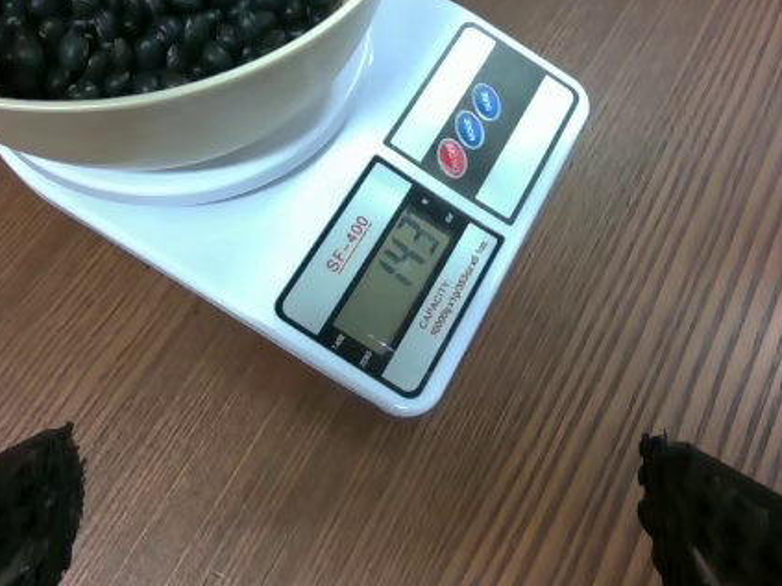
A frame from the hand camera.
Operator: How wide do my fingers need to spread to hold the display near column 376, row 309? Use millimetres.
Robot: 20 millimeters.
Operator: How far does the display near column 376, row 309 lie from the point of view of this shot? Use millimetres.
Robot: 203 millimeters.
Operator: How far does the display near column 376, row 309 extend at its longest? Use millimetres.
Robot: 50 millimeters.
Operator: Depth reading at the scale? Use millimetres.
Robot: 208 millimeters.
